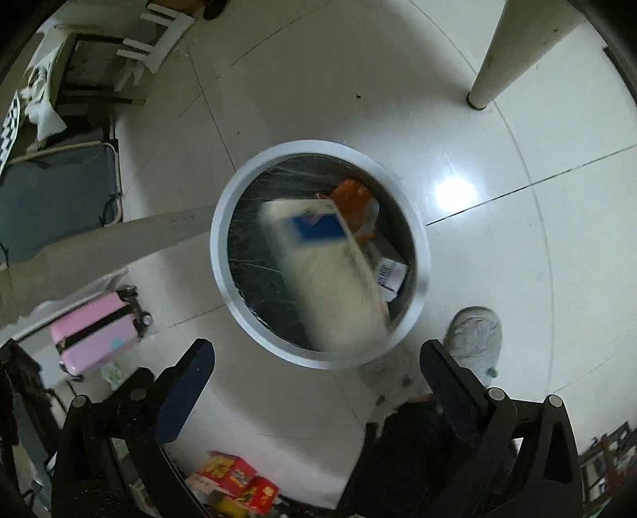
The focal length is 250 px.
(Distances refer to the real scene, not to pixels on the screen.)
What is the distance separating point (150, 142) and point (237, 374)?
32.15 inches

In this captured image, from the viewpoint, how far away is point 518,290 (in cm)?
34.4

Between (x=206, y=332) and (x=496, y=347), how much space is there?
30.26 inches

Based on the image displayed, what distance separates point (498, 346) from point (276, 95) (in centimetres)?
65.0

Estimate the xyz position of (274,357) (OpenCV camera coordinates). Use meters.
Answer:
(-0.111, 0.227, 0.607)

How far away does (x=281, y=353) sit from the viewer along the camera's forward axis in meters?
0.274

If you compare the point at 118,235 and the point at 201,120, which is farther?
the point at 201,120

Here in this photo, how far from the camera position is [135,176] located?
66.2 centimetres

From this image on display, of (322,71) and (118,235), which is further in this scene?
(322,71)

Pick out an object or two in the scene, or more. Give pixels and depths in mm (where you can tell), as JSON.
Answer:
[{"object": "white table leg", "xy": [498, 52]}, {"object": "pink suitcase", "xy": [96, 335]}, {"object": "bin", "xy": [227, 223], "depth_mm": 267}, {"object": "blurred white box", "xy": [331, 275]}]

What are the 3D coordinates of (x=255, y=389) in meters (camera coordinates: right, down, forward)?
(-0.197, 0.380, 0.697)

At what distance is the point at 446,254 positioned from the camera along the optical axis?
38.5 cm

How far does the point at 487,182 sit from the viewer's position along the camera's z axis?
1.047 ft

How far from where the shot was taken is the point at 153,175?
614mm

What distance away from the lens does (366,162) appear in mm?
149

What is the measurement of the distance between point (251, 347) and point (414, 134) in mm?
630

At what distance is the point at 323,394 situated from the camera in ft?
1.928
